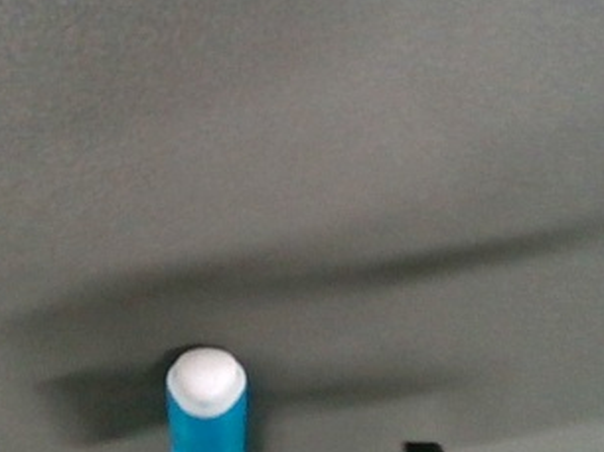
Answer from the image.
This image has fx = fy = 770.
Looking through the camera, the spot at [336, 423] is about 6.4 inches away.
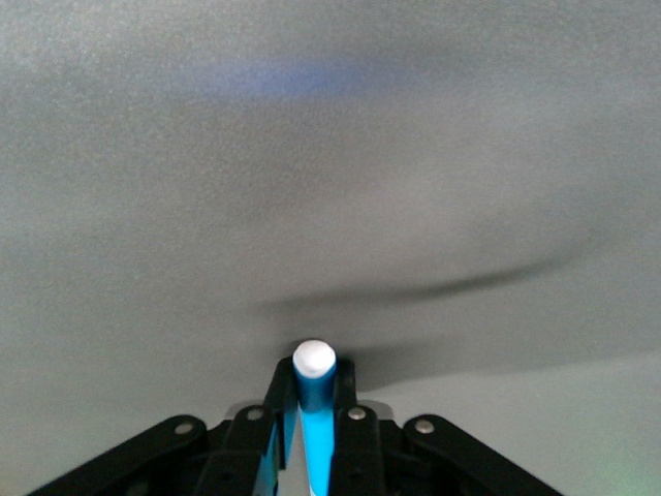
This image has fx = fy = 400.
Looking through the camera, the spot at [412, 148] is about 4.0 inches away.
